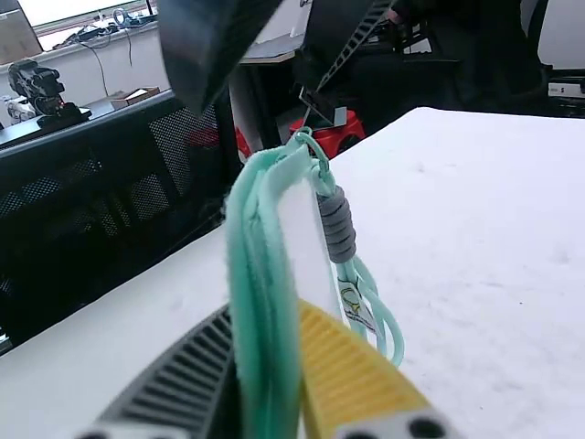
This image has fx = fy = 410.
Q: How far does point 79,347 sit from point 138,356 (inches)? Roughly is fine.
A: 3
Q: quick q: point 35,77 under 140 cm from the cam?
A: yes
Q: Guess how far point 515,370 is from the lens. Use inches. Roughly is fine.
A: 11
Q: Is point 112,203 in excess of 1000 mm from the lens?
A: no
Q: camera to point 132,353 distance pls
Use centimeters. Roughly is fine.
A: 41
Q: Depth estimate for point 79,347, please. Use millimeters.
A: 444
